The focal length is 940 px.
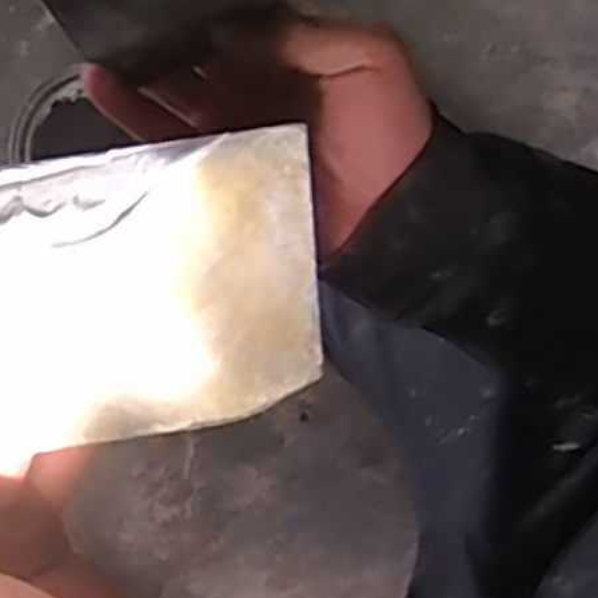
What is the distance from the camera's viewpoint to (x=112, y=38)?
12.94 inches

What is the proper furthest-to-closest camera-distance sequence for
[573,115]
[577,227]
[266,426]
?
[573,115], [266,426], [577,227]

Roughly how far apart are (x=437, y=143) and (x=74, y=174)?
20.0cm

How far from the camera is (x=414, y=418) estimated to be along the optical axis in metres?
0.601

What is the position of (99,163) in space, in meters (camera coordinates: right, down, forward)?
(-0.044, -0.030, 0.203)

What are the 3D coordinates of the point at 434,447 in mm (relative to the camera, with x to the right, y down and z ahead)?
(77, 86, 565)

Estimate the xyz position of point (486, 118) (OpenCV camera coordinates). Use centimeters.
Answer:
(19.0, -18.6, 99.0)

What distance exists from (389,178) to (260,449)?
1.867 ft

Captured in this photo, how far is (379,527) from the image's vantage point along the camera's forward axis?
906 millimetres

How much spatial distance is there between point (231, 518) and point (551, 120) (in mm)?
509

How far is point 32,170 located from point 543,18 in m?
0.890

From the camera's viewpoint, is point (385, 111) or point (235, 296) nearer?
point (235, 296)

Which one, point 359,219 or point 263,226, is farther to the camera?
point 359,219

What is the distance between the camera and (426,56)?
3.305ft

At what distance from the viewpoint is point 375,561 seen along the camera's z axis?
90.1 cm

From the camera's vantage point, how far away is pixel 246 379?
23.6 centimetres

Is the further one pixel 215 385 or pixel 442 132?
pixel 442 132

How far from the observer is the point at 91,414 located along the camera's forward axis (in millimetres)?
230

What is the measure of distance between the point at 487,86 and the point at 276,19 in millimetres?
688

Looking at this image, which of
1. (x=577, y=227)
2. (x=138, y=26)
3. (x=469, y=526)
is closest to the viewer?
(x=138, y=26)

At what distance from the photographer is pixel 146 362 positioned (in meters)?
0.227

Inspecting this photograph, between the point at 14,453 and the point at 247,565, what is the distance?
26.89 inches

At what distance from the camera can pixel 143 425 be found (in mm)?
234
